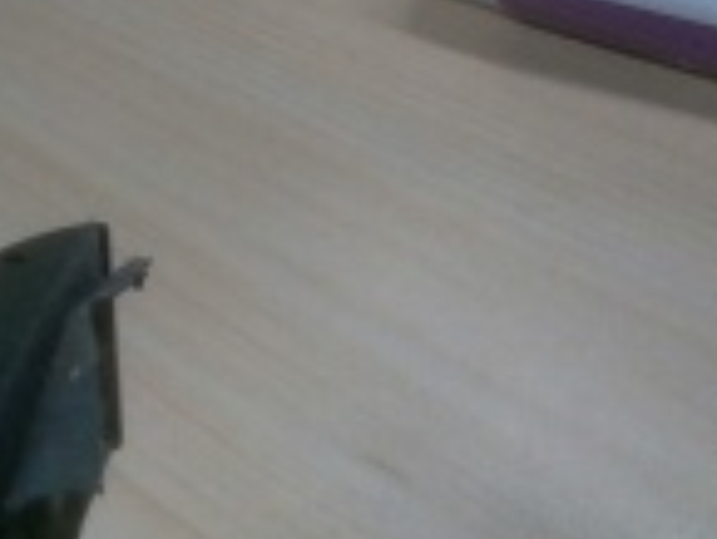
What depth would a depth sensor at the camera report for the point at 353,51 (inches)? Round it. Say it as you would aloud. eight inches
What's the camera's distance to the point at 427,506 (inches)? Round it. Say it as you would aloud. six inches
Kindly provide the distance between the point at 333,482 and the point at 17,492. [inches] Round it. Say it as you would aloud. three inches
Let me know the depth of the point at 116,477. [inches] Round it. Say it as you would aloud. six inches
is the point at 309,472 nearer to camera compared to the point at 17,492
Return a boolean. false
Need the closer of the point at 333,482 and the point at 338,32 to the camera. the point at 333,482
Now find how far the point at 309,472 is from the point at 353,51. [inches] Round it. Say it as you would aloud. three inches
